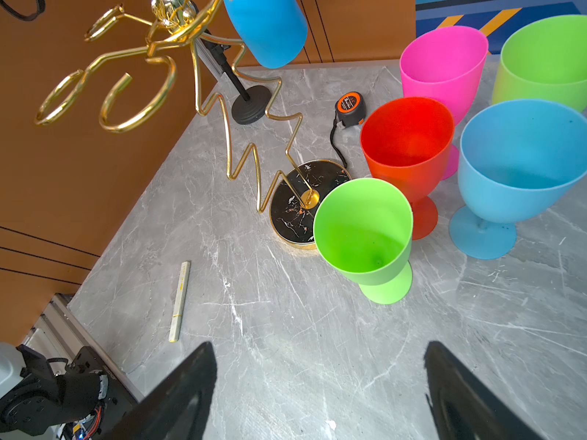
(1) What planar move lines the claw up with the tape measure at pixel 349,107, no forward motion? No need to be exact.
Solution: About 5 cm to the right and 5 cm up.
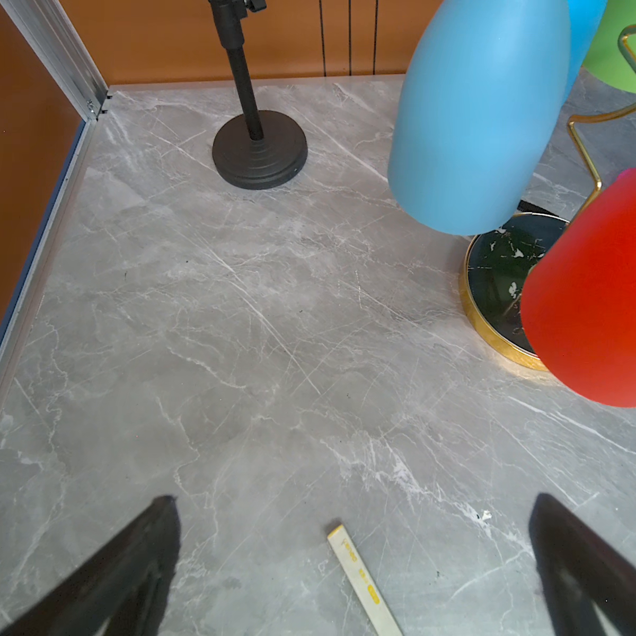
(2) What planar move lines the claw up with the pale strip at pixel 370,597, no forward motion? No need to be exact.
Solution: About 1 cm to the right and 18 cm down.
